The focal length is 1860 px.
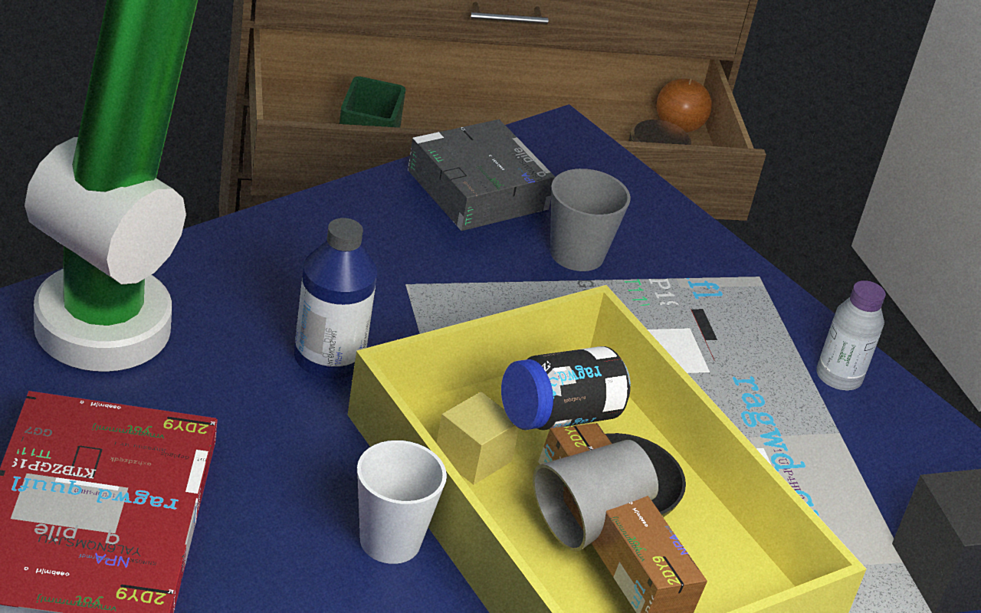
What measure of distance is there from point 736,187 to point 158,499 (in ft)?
3.878

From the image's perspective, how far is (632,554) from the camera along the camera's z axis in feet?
4.740

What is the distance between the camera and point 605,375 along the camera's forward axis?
1554 mm

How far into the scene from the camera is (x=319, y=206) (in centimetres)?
186.3

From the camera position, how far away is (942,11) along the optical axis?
2843 millimetres

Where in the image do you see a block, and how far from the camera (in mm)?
[477,437], 1560 mm

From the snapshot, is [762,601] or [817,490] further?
[817,490]

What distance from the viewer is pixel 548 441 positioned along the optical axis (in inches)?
60.95

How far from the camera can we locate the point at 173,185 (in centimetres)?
300.5

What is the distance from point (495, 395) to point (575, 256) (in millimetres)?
216

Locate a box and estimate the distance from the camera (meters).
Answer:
(480, 174), 1.875 meters

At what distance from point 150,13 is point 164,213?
0.604 feet

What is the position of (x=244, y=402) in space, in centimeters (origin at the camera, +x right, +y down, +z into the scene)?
(-21.5, 8.4, 162.6)

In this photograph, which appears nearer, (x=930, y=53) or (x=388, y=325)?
(x=388, y=325)

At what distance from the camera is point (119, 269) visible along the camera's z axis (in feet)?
5.113

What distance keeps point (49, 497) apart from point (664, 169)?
1.165m

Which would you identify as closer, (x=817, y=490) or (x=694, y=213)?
(x=817, y=490)

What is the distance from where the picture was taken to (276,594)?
146.2 centimetres

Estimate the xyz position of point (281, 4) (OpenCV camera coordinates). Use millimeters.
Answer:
(-275, -397, 2444)
